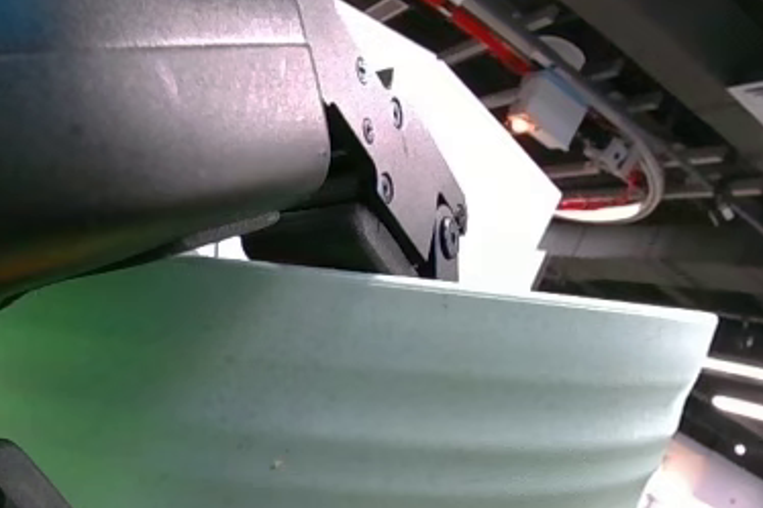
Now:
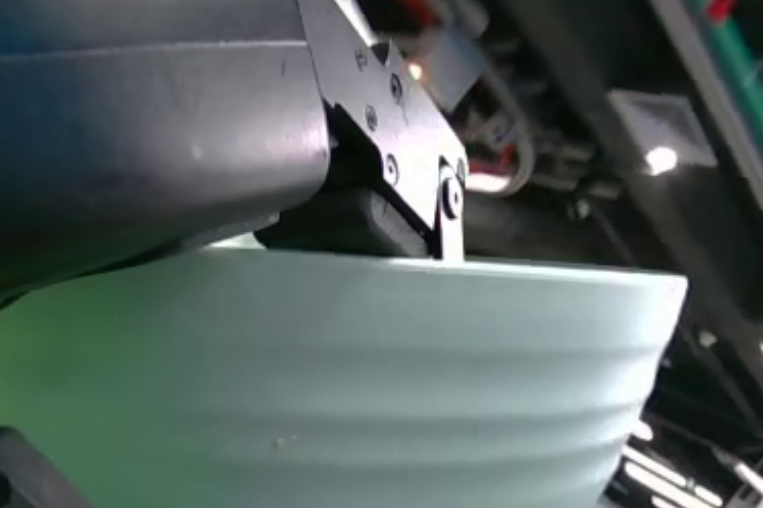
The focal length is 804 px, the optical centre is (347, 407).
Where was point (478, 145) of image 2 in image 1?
[603, 176]
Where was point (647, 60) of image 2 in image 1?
[760, 44]
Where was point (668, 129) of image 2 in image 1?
out of view
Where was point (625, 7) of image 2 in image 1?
[725, 1]
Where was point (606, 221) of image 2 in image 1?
[754, 219]
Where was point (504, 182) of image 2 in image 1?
[637, 207]
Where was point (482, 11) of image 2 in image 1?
[576, 48]
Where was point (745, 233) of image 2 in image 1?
out of view
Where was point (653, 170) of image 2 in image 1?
out of view
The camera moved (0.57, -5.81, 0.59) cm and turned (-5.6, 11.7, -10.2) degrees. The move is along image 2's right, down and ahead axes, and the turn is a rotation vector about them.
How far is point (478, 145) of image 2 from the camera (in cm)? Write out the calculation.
Same point in image 1: (603, 176)
Lens distortion: small
Corrected for the turn = (603, 176) rotated by (5.6, -11.7, 10.2) degrees = (479, 136)
Parallax in y = 136 - 145 = -9 px, too small to triangulate
Depth ≈ 504.3 cm
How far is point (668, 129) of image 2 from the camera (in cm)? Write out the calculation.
Same point in image 1: out of view, so can't triangulate
Depth ≈ 366.2 cm
